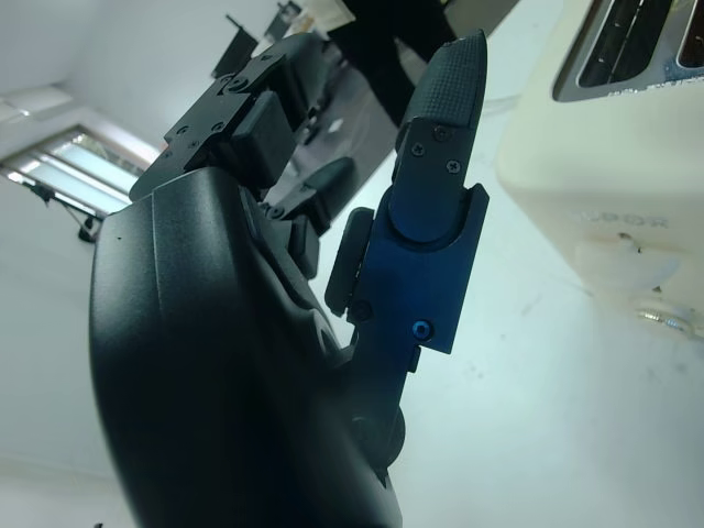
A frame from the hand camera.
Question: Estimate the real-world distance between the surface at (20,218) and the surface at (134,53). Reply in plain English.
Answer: The direct distance between the surface at (20,218) and the surface at (134,53) works out to 2.155 meters.

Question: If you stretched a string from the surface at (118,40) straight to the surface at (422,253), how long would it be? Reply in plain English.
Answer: As the crow flies, the surface at (118,40) to the surface at (422,253) is 4.579 meters.

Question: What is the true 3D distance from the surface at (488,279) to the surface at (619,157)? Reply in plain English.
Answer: Measured point to point, the surface at (488,279) and the surface at (619,157) are 0.213 meters apart.

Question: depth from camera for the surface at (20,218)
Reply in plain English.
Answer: The surface at (20,218) lies at roughly 2.296 meters from the camera.

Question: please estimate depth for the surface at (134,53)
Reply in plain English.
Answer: The surface at (134,53) sits 3.390 meters from the camera.

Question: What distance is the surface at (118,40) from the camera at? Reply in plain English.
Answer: Along the camera's viewing axis, the surface at (118,40) is 3.323 meters out.

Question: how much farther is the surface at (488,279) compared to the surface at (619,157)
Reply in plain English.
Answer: Compared with the surface at (619,157), the surface at (488,279) is farther from the lens by 0.200 meters.

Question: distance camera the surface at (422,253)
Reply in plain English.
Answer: The picture puts the surface at (422,253) at a depth of 0.080 meters.

